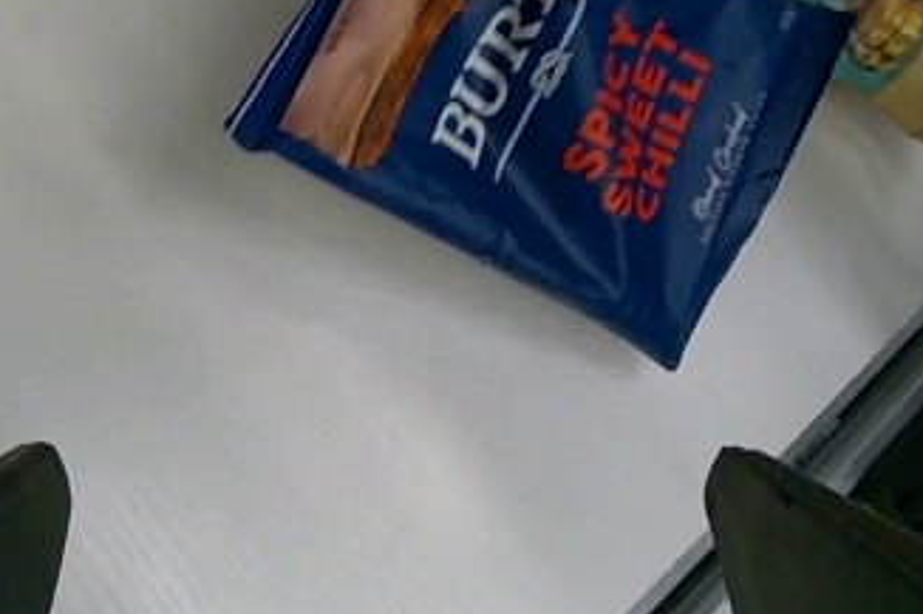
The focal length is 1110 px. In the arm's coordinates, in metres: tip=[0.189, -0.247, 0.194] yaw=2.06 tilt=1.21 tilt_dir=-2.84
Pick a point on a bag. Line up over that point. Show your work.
Bag: pixel (578, 103)
Going straight down, the gripper lands at: (102, 581)
Offset right in the image ≈ 0.115 m
Offset up in the image ≈ 0.143 m
Image right, in the arm's axes = (cos(yaw), sin(yaw)) = (cos(2.06), sin(2.06)) = (-0.470, 0.883)
Image up, in the arm's axes = (-sin(yaw), cos(yaw)) = (-0.883, -0.470)
Move = offset right × image right + offset up × image up = 0.115 × (-0.470, 0.883) + 0.143 × (-0.883, -0.470) = (-0.180, 0.034) m
Goal = tip + move = (0.189, -0.247) + (-0.180, 0.034) = (0.009, -0.213) m
Length of the move = √((-0.180)² + 0.034²) = 0.183 m
Lined up to begin with (within 0.02 m)? 0.183 ≥ 0.02, so no
